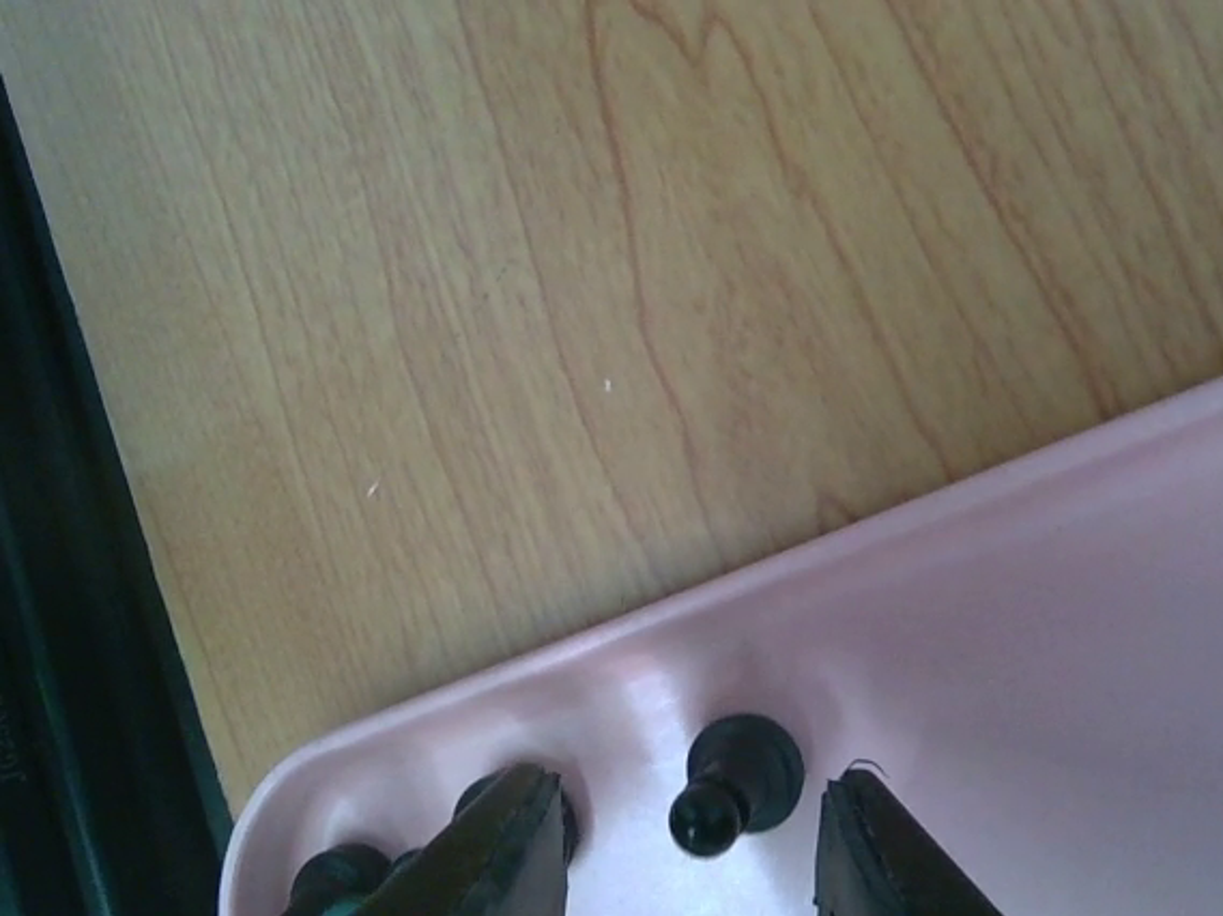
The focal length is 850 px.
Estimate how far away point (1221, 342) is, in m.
0.10
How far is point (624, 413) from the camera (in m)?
0.12
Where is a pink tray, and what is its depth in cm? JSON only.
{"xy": [1073, 648], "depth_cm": 10.1}
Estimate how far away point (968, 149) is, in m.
0.11
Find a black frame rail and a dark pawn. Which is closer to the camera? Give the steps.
Black frame rail: at (54, 648), depth ≈ 17.4 cm
Dark pawn: at (731, 781), depth ≈ 10.3 cm
Comparison: 10.3 < 17.4
Answer: dark pawn
